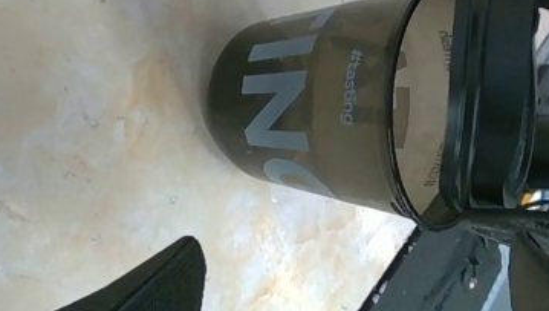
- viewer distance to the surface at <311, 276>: 0.33 m
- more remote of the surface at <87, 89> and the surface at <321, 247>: the surface at <321, 247>
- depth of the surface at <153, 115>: 0.25 m
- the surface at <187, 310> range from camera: 0.14 m
